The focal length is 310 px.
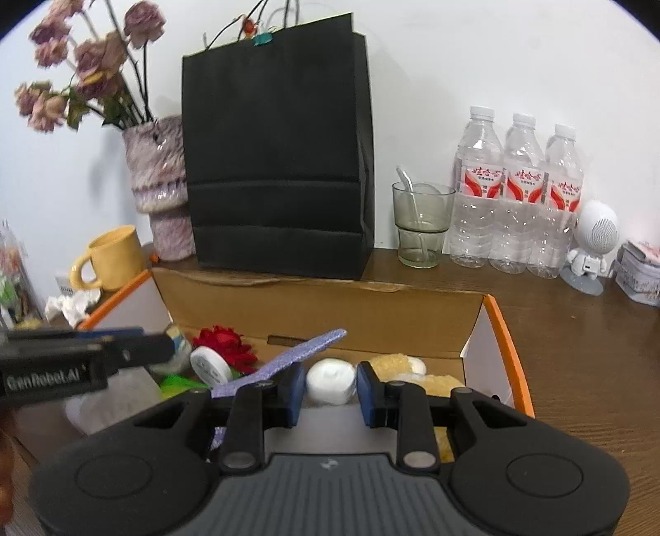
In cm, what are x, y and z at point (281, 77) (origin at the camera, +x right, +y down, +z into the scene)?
(-5.8, -25.4, 28.7)

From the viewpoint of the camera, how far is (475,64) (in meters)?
0.30

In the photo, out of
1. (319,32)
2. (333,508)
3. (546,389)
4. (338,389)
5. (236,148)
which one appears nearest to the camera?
(333,508)

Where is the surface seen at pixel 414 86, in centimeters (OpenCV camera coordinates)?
(11.5, -29.3, 34.3)

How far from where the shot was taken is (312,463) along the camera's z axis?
0.06m

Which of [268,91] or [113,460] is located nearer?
[113,460]

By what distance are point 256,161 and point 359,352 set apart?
0.26 metres

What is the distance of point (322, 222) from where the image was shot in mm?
365

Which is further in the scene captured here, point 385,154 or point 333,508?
point 385,154

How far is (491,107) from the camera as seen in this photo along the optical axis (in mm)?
326

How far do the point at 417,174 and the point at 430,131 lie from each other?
0.228 ft

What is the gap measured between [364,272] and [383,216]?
105mm

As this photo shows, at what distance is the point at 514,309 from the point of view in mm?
323

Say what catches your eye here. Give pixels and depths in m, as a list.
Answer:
- white puck [330,382]: 0.132 m

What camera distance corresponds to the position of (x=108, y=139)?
50.3 centimetres

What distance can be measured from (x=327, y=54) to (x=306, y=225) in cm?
21.1

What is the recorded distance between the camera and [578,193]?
0.989 feet

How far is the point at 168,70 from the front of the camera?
39.4 cm
